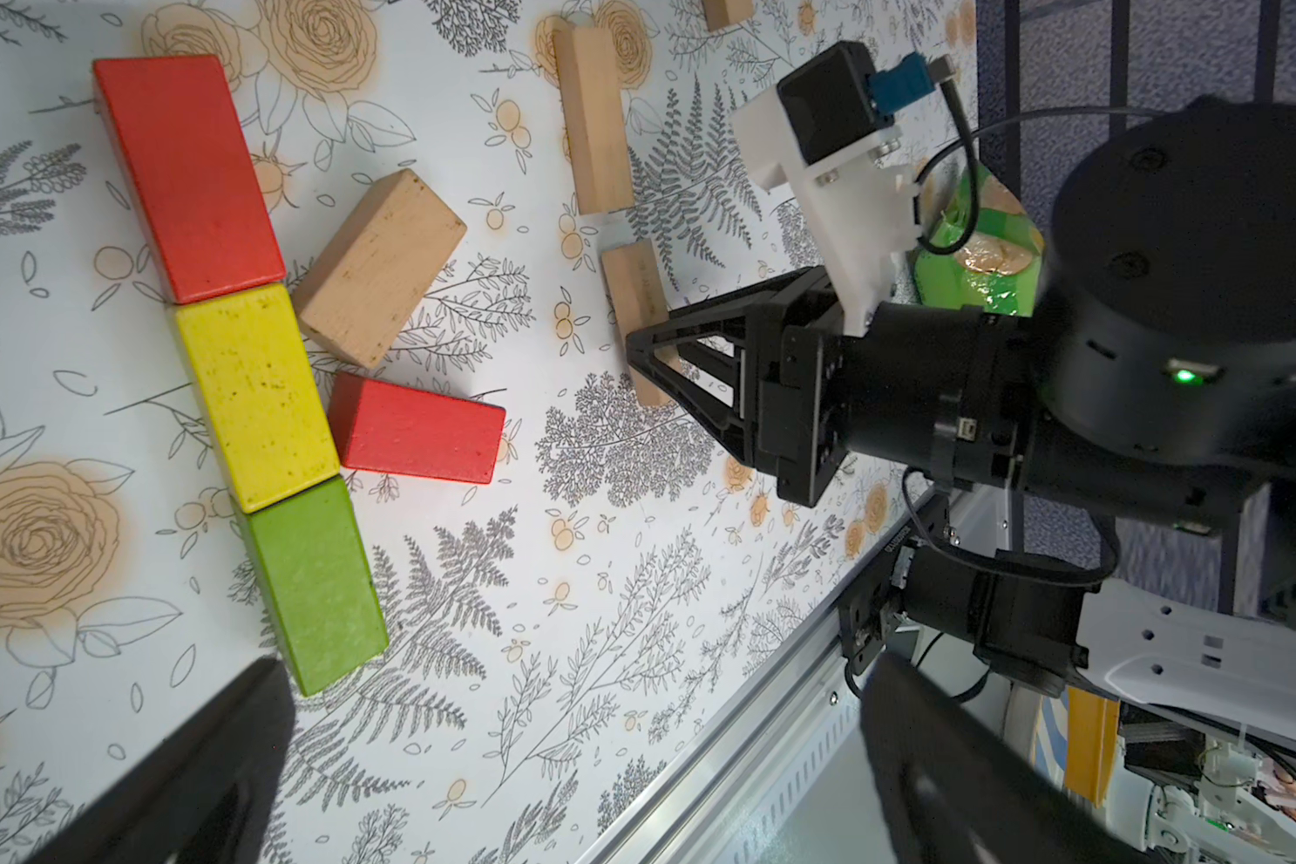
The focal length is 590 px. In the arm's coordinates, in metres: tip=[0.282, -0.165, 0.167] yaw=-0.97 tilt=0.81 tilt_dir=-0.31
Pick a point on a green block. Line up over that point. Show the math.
Green block: pixel (315, 583)
Going straight down, the gripper lands at: (330, 516)
Gap right in the image: about -0.004 m
Gap up in the image: about -0.020 m
Image right, in the arm's axes = (cos(yaw), sin(yaw)) = (cos(-0.97), sin(-0.97)) = (0.565, -0.825)
Image up, in the arm's axes = (-sin(yaw), cos(yaw)) = (0.825, 0.565)
Move = gap right * image right + gap up * image up = -0.004 * (0.565, -0.825) + (-0.020) * (0.825, 0.565) = (-0.019, -0.008) m
Goal = tip + move = (0.282, -0.165) + (-0.019, -0.008) = (0.263, -0.173) m
Length of the move = sqrt((-0.019)^2 + (-0.008)^2) = 0.021 m
Already lined up (within 0.02 m)? 0.021 >= 0.02, so no
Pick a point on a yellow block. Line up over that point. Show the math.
Yellow block: pixel (256, 397)
Going straight down, the gripper lands at: (330, 516)
Gap right in the image: about -0.021 m
Gap up in the image: about 0.036 m
Image right, in the arm's axes = (cos(yaw), sin(yaw)) = (cos(-0.97), sin(-0.97)) = (0.565, -0.825)
Image up, in the arm's axes = (-sin(yaw), cos(yaw)) = (0.825, 0.565)
Move = gap right * image right + gap up * image up = -0.021 * (0.565, -0.825) + 0.036 * (0.825, 0.565) = (0.018, 0.038) m
Goal = tip + move = (0.282, -0.165) + (0.018, 0.038) = (0.300, -0.127) m
Length of the move = sqrt(0.018^2 + 0.038^2) = 0.042 m
Already lined up (within 0.02 m)? 0.042 >= 0.02, so no
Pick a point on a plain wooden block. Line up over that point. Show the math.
Plain wooden block: pixel (379, 266)
Going straight down, the gripper lands at: (330, 516)
Gap right in the image: about 0.015 m
Gap up in the image: about 0.075 m
Image right, in the arm's axes = (cos(yaw), sin(yaw)) = (cos(-0.97), sin(-0.97)) = (0.565, -0.825)
Image up, in the arm's axes = (-sin(yaw), cos(yaw)) = (0.825, 0.565)
Move = gap right * image right + gap up * image up = 0.015 * (0.565, -0.825) + 0.075 * (0.825, 0.565) = (0.070, 0.030) m
Goal = tip + move = (0.282, -0.165) + (0.070, 0.030) = (0.352, -0.135) m
Length of the move = sqrt(0.070^2 + 0.030^2) = 0.076 m
Already lined up (within 0.02 m)? 0.076 >= 0.02, so no
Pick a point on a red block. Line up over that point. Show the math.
Red block: pixel (185, 174)
Going straight down, the gripper lands at: (330, 516)
Gap right in the image: about -0.039 m
Gap up in the image: about 0.093 m
Image right, in the arm's axes = (cos(yaw), sin(yaw)) = (cos(-0.97), sin(-0.97)) = (0.565, -0.825)
Image up, in the arm's axes = (-sin(yaw), cos(yaw)) = (0.825, 0.565)
Move = gap right * image right + gap up * image up = -0.039 * (0.565, -0.825) + 0.093 * (0.825, 0.565) = (0.055, 0.085) m
Goal = tip + move = (0.282, -0.165) + (0.055, 0.085) = (0.337, -0.080) m
Length of the move = sqrt(0.055^2 + 0.085^2) = 0.101 m
Already lined up (within 0.02 m)? 0.101 >= 0.02, so no
